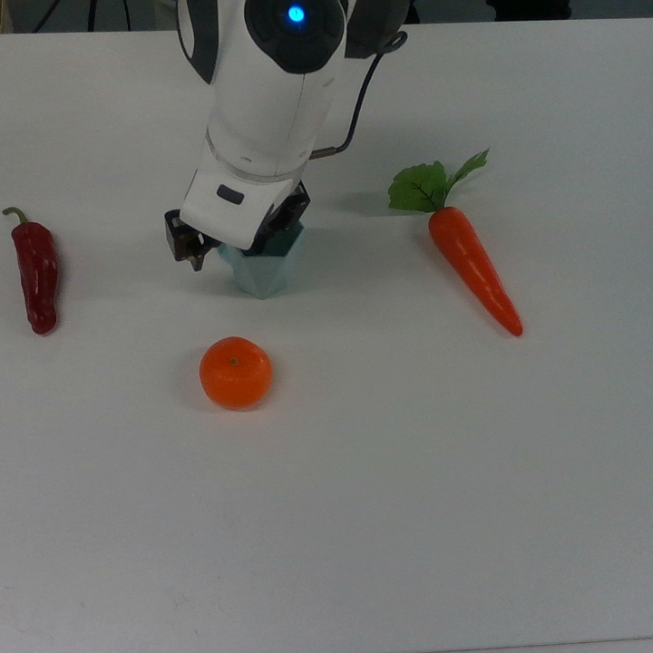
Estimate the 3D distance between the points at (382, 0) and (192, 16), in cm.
14.5
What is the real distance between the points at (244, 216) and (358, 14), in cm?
17.6
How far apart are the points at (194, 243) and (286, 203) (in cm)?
9.9
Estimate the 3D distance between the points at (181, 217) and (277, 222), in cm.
19.3
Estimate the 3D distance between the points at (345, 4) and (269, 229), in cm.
24.4
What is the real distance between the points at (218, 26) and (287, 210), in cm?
25.3
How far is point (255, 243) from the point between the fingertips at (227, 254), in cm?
3.2
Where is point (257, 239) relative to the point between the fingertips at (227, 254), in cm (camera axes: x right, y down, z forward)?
3.2, -1.4, -0.9
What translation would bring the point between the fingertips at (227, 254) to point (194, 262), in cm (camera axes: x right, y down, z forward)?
-3.2, 1.1, -2.9
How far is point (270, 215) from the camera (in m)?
0.72
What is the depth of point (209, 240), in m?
0.78
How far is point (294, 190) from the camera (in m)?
0.78
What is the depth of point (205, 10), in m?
0.58
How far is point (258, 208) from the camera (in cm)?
64.3
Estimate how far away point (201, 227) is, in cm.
64.4
